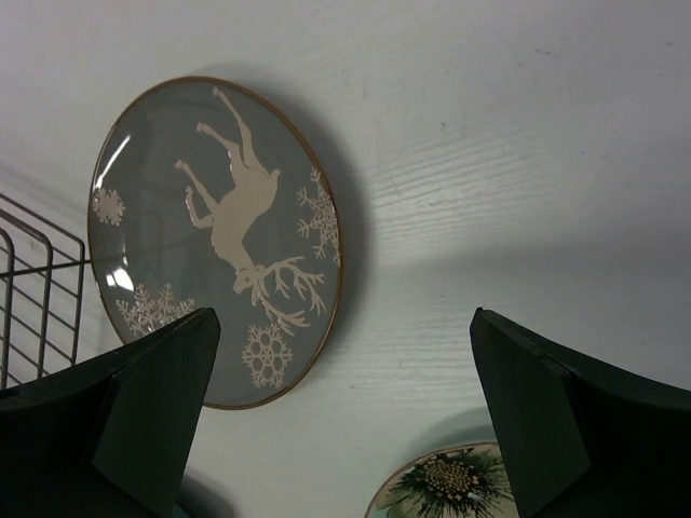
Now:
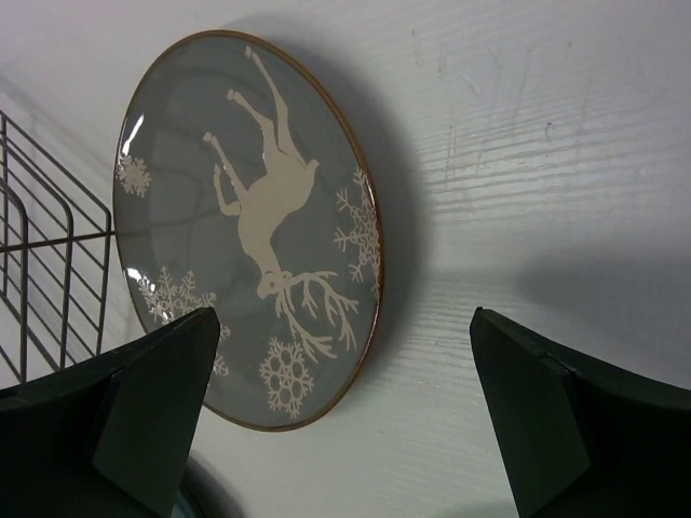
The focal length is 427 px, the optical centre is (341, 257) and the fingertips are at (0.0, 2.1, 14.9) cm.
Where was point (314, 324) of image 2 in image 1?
[287, 303]
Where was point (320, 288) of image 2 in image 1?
[290, 272]
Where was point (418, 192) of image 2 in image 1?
[359, 184]
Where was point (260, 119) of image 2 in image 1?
[227, 143]
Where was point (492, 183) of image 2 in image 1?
[411, 171]
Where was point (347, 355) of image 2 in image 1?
[318, 320]
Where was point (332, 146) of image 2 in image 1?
[289, 157]
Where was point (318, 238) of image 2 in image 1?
[284, 231]
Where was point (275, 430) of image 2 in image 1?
[260, 403]
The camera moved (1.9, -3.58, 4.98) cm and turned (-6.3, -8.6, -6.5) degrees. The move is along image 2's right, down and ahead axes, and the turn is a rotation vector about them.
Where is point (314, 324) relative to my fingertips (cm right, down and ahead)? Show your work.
Same point in image 1: (287, 303)
Lens distortion: small
Corrected for the turn = (287, 303) rotated by (6.3, 8.6, 6.5) degrees = (349, 253)
Parallax in y = 253 − 324 = -71 px
Pixels from centre = 253 − 257 = -4 px
Depth = (focal length × move down − pixels from centre × move ahead) / parallax = (427 × (-3.58) − (-4) × 4.98) / (-71) = (-1528.66 − (-19.92)) / (-71) = -1508.74 / (-71) = 21.2 cm
Right of the camera = (x − centre x) × depth / focal length = (314 − 341) × 21.2 / 427 = -1.3 cm
Down from the camera = (y − centre y) × depth / focal length = (324 − 257) × 21.2 / 427 = 3.3 cm
Offset = (right, down, depth) − fingertips = (-1.3, 3.3, 21.2) − (0.0, 2.1, 14.9) = (-1.3, 1.2, 6.3) cm
Would closing now pinch that exact spot? no
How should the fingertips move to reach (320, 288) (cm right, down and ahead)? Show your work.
Same point in image 1: (290, 272)
Lens distortion: small
Corrected for the turn = (290, 272) rotated by (6.3, 8.6, 6.5) degrees = (356, 223)
Parallax in y = 223 − 288 = -65 px
Pixels from centre = 223 − 257 = -34 px
Depth = (focal length × move down − pixels from centre × move ahead) / parallax = (427 × (-3.58) − (-34) × 4.98) / (-65) = (-1528.66 − (-169.32)) / (-65) = -1359.34 / (-65) = 20.9 cm
Right of the camera = (x − centre x) × depth / focal length = (320 − 341) × 20.9 / 427 = -1.0 cm
Down from the camera = (y − centre y) × depth / focal length = (288 − 257) × 20.9 / 427 = 1.5 cm
Offset = (right, down, depth) − fingertips = (-1.0, 1.5, 20.9) − (0.0, 2.1, 14.9) = (-1.0, -0.6, 6.0) cm
Would closing now pinch that exact spot? no
